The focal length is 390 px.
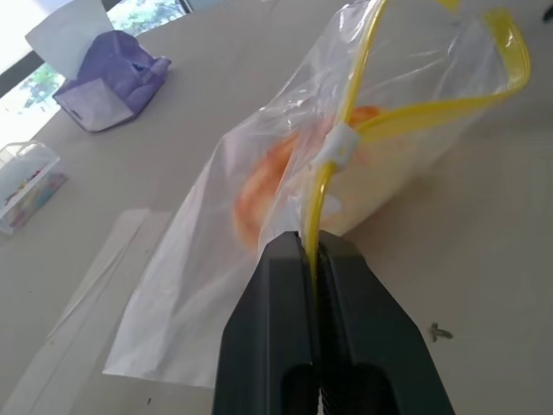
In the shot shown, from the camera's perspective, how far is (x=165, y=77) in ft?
1.731

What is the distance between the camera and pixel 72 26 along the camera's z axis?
1.584ft

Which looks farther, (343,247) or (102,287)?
(102,287)

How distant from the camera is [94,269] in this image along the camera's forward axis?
0.289 metres

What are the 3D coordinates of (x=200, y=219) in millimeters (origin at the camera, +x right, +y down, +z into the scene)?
(-50, 8, 253)

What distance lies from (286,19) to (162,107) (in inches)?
7.28

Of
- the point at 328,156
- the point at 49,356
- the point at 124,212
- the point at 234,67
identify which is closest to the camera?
the point at 328,156

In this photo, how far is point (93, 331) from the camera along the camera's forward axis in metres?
0.240

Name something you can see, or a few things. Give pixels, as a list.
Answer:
- orange snack (273, 176)

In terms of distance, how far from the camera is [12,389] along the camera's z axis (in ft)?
0.788

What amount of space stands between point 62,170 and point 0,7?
0.593 meters

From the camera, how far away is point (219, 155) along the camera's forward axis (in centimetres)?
28.9

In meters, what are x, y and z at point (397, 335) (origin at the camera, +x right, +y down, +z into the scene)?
(0.020, 0.021, 0.063)

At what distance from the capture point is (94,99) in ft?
1.553

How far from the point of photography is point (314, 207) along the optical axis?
8.7 cm

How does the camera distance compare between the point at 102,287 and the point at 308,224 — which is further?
the point at 102,287

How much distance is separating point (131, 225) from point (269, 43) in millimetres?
267

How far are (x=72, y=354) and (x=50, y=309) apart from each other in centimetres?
6.5
